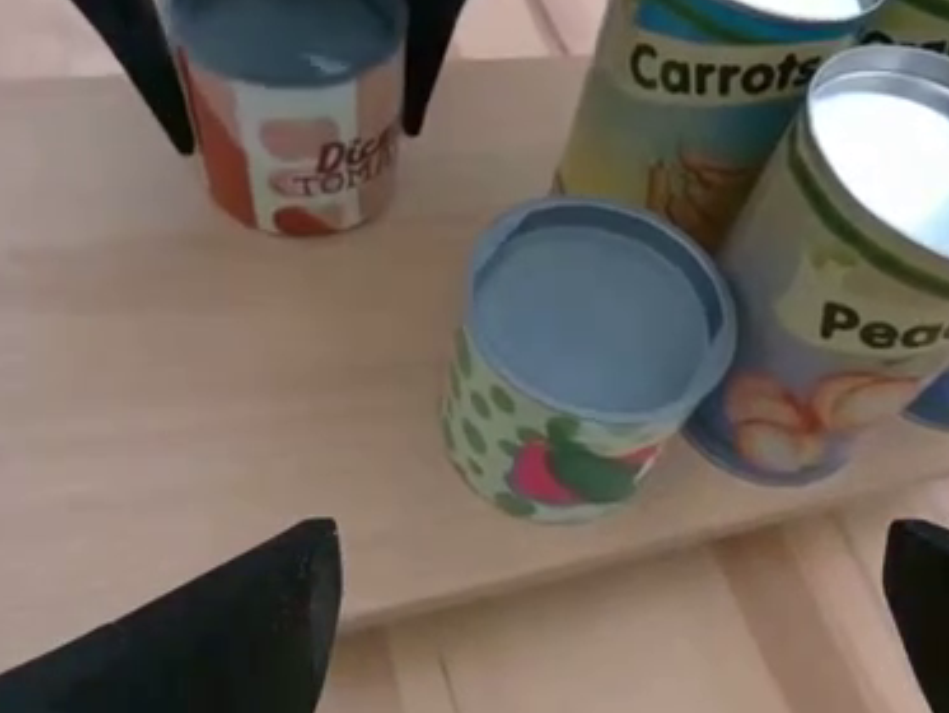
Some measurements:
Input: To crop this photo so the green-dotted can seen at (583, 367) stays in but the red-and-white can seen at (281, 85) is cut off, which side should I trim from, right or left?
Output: left
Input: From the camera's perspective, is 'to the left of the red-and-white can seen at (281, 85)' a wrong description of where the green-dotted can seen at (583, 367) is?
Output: yes
